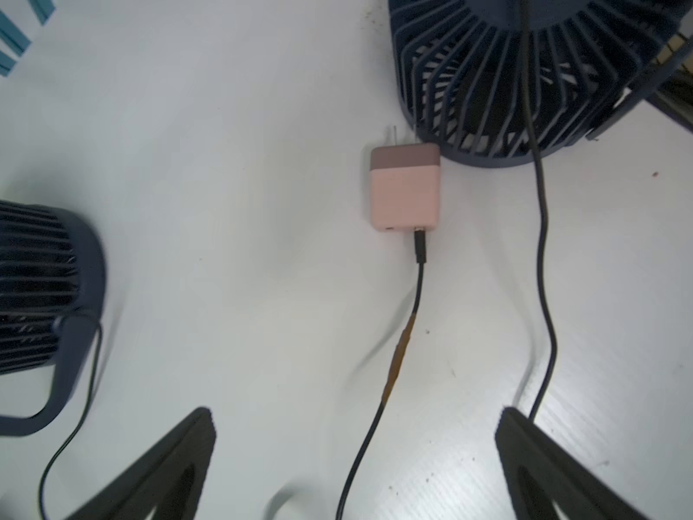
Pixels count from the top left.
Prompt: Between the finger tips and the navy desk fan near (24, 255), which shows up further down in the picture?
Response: the finger tips

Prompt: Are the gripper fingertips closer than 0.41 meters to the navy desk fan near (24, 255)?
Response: yes

